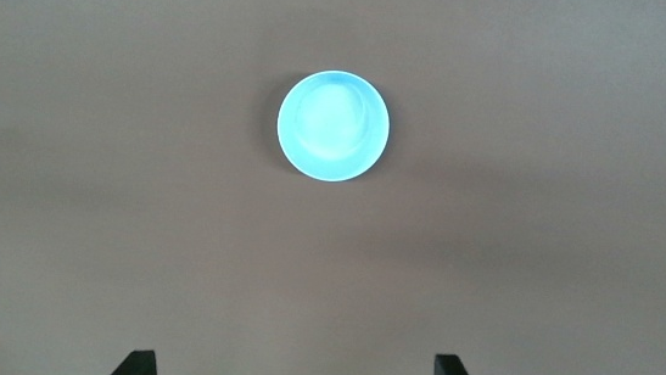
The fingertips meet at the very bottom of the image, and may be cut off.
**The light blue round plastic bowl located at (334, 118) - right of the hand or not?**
Yes.

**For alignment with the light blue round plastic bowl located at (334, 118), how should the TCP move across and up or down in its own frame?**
Go 1.9 centimeters right and 10.0 centimeters up.

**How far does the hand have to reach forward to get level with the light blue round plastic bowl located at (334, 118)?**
39.4 centimeters in the pointing direction.

